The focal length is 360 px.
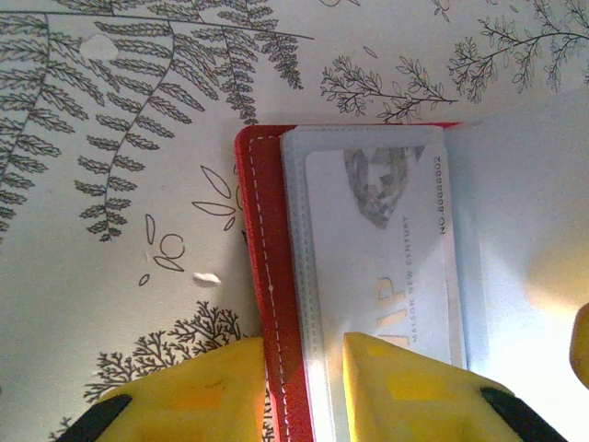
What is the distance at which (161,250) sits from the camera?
8.5 cm

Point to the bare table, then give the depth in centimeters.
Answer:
(110, 277), 7.9 centimeters

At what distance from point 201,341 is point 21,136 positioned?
0.194 feet

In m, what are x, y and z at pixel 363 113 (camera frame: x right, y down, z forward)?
(0.021, -0.034, 0.113)

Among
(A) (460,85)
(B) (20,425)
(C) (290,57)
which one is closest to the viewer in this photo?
(B) (20,425)

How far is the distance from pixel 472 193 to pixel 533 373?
0.190ft

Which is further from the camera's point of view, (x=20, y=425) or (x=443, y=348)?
(x=443, y=348)

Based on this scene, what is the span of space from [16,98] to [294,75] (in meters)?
0.066

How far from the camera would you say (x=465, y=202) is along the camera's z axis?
118 millimetres

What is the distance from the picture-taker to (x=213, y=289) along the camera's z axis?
0.090 metres

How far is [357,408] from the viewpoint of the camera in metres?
0.074

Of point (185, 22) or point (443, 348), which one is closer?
point (185, 22)

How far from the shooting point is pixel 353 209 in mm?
94

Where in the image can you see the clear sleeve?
(297, 231)

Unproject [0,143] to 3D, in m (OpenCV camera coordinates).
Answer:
(-0.059, -0.016, 0.071)

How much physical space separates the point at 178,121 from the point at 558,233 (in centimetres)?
10.6

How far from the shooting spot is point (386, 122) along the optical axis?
118 mm

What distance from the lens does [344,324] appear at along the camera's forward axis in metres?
0.093

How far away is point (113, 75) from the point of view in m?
0.080
